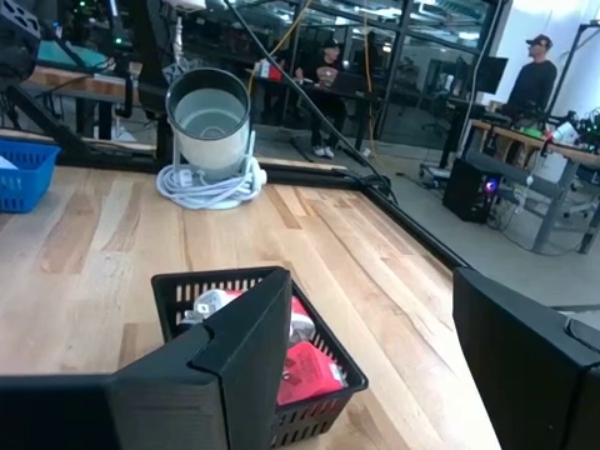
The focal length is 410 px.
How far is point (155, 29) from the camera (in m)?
0.581
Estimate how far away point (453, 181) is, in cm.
350.6
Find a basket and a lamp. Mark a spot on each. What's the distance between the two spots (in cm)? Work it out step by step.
Basket: at (306, 418), depth ≈ 25.4 cm
Lamp: at (211, 183), depth ≈ 62.0 cm
Difference in the image plane ≈ 25.6 cm
Depth difference = 62.0 - 25.4 = 36.6 cm
Distance = sqrt(difference in the image plane^2 + depth difference^2) = sqrt(25.6^2 + 36.6^2) = 44.7 cm
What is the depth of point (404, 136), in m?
4.402
